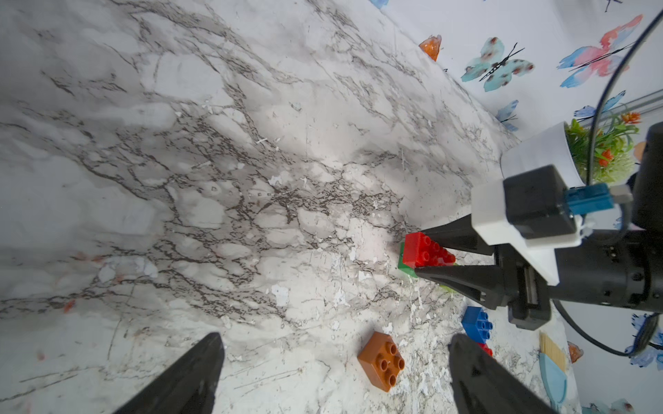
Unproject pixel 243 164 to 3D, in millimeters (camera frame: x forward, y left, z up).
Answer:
(195, 76, 37)

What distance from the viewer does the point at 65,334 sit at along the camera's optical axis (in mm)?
122

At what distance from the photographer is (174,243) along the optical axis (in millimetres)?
157

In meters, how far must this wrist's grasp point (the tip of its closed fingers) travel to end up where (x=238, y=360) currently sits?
0.11

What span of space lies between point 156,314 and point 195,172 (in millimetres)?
92

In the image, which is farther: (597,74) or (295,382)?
(597,74)

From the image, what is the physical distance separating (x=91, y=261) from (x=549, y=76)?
0.79 meters

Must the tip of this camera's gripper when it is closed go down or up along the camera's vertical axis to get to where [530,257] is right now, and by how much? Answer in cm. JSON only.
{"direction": "up", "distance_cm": 2.3}

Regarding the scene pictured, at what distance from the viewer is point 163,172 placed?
0.16 m

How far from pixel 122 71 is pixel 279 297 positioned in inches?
7.43

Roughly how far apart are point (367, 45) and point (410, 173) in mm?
183

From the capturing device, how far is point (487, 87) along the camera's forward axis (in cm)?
53.8

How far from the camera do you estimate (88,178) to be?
0.459 ft

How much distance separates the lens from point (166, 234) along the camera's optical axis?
0.16 meters

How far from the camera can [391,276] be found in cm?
26.4

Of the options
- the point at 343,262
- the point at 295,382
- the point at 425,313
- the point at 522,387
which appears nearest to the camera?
the point at 522,387

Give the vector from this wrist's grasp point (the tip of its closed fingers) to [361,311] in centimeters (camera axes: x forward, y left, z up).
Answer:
(13.6, -2.7, -4.2)

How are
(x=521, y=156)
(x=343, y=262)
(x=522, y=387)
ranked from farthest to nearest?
1. (x=521, y=156)
2. (x=343, y=262)
3. (x=522, y=387)

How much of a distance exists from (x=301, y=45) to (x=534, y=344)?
0.61 m

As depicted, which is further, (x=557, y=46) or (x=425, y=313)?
(x=557, y=46)

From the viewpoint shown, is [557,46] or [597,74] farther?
[597,74]

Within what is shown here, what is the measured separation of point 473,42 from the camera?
443 mm

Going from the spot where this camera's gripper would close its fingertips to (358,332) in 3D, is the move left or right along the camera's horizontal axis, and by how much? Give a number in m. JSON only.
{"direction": "right", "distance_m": 0.023}

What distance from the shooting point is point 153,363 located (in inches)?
5.45

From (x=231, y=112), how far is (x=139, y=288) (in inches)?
5.48

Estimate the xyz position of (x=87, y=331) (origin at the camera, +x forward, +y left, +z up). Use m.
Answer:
(0.127, 0.135, -0.062)

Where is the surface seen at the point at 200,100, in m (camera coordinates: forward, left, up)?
(0.186, 0.107, 0.083)
